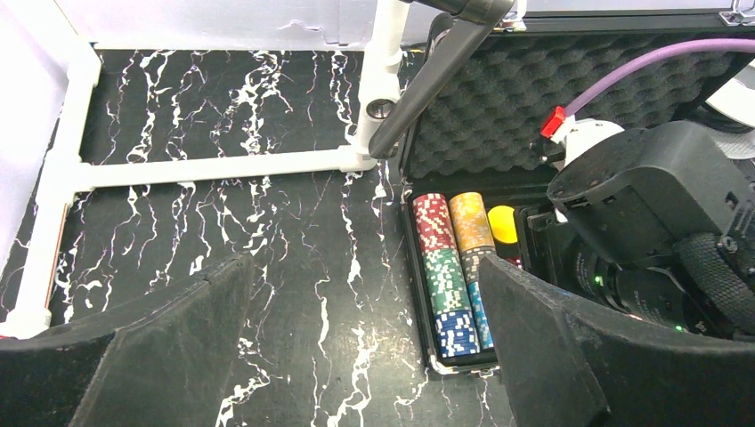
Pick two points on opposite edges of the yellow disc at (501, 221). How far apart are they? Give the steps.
True size ~ 4.9 cm
Endpoints: (499, 205), (505, 243)
Apparent size = sqrt((505 - 499)**2 + (243 - 205)**2) = 38 px
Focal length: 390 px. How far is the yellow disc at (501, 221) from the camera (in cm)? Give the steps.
Depth = focal length * true size / apparent size = 390 * 4.9 / 38 = 50.3 cm
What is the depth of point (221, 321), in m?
0.121
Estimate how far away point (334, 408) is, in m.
0.380
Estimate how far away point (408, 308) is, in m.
0.429
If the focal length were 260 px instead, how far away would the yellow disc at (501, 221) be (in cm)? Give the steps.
Depth = focal length * true size / apparent size = 260 * 4.9 / 38 = 33.5 cm
